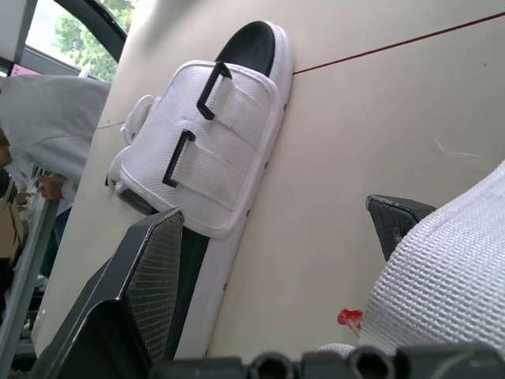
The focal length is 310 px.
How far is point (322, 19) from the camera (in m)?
0.198
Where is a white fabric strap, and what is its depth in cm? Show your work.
Position in the image: (200, 170)
Edges: (178, 160), (241, 190)
Size in pixels = √((241 − 178)² + (190 − 160)²) = 70 px
Actual size ≈ 4.3 cm
Distance from the camera = focal length × actual size ÷ size in pixels = 310 × 4.3 ÷ 70 = 19.0 cm
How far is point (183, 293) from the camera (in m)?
0.189
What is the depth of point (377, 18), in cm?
16.4
